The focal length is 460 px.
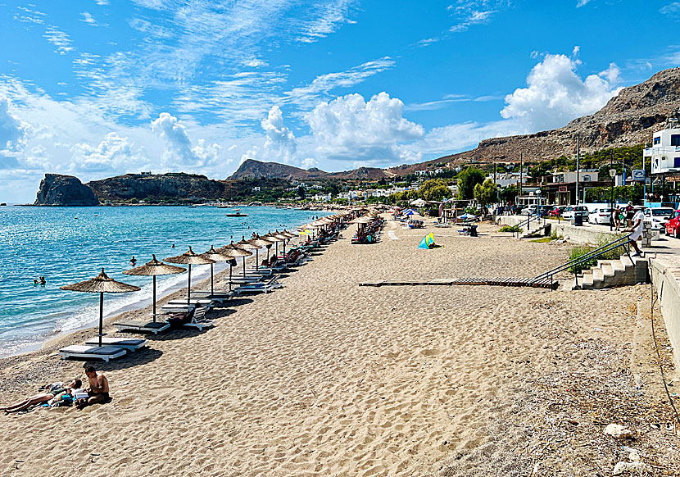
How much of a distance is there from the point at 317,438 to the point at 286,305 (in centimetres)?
762

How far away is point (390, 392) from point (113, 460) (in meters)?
3.65

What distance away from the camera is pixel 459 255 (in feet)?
68.1

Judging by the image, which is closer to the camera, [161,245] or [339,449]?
[339,449]

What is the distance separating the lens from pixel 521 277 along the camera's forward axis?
569 inches

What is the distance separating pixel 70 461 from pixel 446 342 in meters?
6.10

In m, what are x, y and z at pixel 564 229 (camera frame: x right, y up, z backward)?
(11.22, 0.43, -22.81)

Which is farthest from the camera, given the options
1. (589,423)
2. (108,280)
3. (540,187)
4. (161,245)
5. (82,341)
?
(540,187)

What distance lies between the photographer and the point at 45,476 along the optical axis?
518cm

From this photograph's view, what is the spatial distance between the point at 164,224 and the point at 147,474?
244 feet

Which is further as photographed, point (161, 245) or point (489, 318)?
point (161, 245)

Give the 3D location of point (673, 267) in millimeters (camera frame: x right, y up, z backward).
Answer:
(6399, -559, -8750)

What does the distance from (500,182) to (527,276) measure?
64.2 metres

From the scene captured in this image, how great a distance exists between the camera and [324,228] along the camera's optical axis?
37.7 meters

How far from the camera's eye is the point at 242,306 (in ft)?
43.8

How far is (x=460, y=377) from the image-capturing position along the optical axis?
684 cm

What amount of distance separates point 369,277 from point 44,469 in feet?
39.7

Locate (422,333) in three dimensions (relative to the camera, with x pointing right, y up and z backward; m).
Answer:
(1.67, -1.92, -9.25)

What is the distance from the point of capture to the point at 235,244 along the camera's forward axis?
51.3 feet

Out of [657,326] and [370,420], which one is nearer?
[370,420]

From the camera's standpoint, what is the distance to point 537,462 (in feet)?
14.5

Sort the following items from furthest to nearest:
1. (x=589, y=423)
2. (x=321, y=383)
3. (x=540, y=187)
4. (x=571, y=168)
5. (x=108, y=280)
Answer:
(x=571, y=168) → (x=540, y=187) → (x=108, y=280) → (x=321, y=383) → (x=589, y=423)

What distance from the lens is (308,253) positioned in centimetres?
2562
